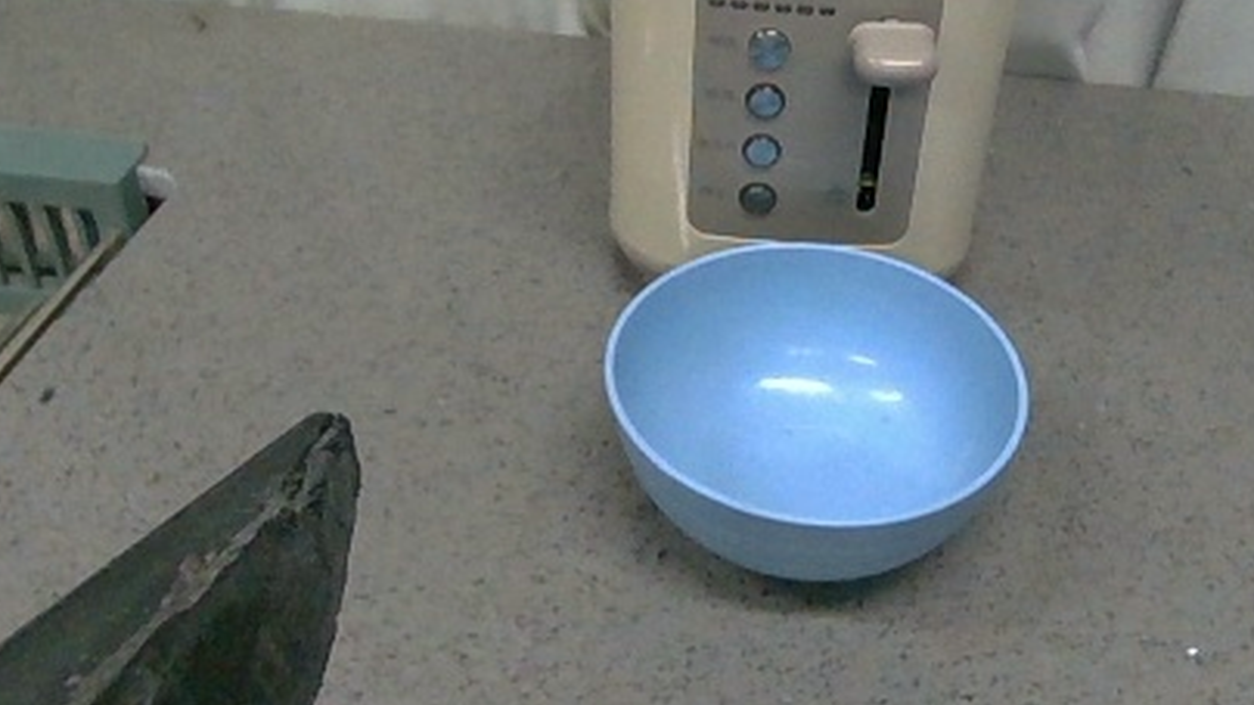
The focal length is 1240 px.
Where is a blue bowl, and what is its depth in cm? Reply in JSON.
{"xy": [817, 399], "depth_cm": 46.0}
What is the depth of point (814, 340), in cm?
46.5
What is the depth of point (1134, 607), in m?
0.399
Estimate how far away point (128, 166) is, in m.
0.578
